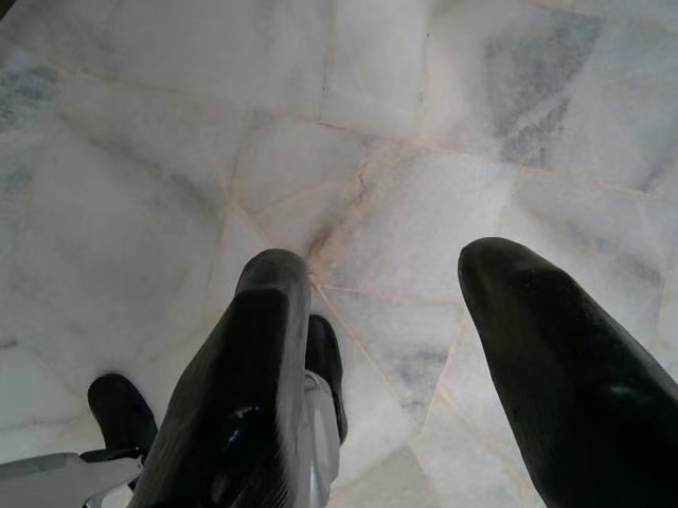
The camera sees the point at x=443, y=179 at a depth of 65 centimetres.
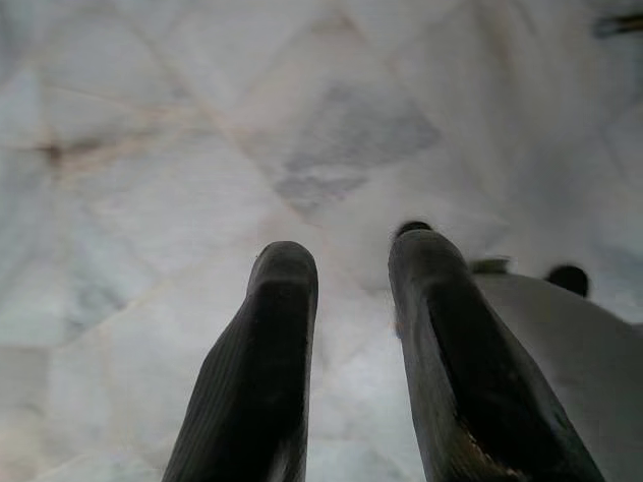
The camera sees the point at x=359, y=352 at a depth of 67 centimetres.
